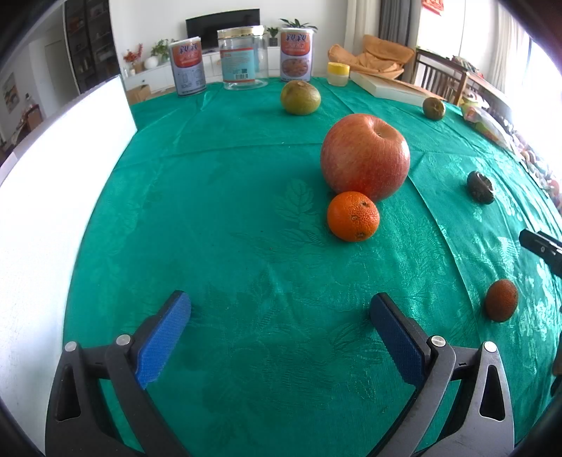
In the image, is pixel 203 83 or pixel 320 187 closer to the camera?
pixel 320 187

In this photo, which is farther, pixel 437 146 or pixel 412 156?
pixel 437 146

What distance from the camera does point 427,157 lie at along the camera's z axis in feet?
0.679

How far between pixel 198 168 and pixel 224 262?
0.104 meters

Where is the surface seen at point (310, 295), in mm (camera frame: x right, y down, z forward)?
(18, 34, 117)

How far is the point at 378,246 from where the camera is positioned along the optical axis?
0.440 feet

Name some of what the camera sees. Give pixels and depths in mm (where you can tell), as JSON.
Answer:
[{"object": "small orange", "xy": [353, 216], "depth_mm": 121}, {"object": "white board", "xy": [53, 183]}, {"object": "red apple", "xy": [365, 155], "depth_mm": 121}]

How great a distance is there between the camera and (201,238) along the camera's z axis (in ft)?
0.457

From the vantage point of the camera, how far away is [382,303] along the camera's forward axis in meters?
0.094

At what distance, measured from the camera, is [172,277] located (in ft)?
0.400

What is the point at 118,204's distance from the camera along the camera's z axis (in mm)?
162

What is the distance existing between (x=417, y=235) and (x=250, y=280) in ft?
0.408

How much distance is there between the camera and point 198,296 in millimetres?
116

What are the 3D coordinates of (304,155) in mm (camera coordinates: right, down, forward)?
(25, -73, 194)

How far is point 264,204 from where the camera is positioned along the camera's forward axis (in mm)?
157

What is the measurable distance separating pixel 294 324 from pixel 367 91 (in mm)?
452

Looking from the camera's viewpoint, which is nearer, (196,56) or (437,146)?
(437,146)

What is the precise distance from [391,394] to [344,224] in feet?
0.338
